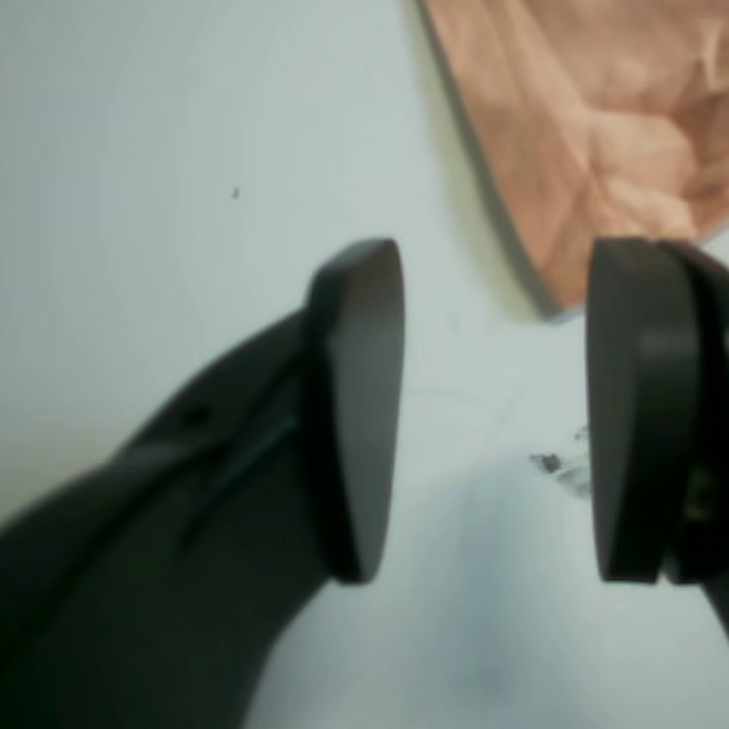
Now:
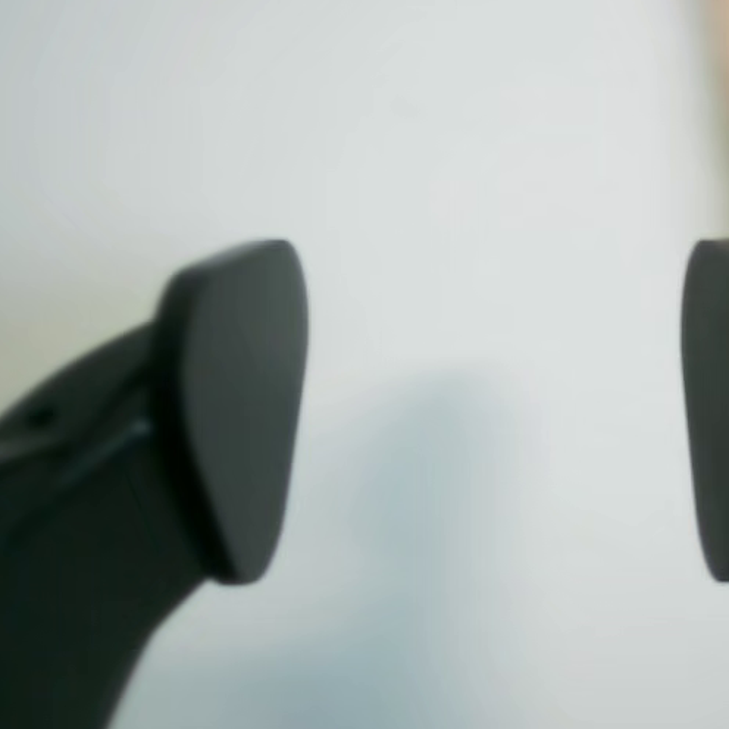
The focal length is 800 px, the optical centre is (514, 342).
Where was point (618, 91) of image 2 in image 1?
[391, 124]
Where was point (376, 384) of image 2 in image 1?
hidden
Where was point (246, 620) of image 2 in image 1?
hidden
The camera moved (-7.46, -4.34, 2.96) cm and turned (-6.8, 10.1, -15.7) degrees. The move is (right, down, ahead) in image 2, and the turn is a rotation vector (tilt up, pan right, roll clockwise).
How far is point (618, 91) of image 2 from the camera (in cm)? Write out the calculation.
In image 1: (391, 124)
Lens distortion: small
With the camera's turn undone = (391, 124) rotated by (6.8, -10.1, 15.7) degrees = (318, -40)
Disparity in x = 318 − 618 = -300 px
Pixels from centre = 318 − 514 = -196 px
Depth = (focal length × move right − pixels from centre × move ahead) ÷ disparity = (800 × (-7.46) − (-196) × 2.96) ÷ (-300) = (-5968 − (-580.16)) ÷ (-300) = -5387.84 ÷ (-300) = 18.0 cm
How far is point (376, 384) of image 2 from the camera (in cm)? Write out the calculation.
In image 1: hidden, so can't triangulate
Estimated depth ≈ 18.7 cm
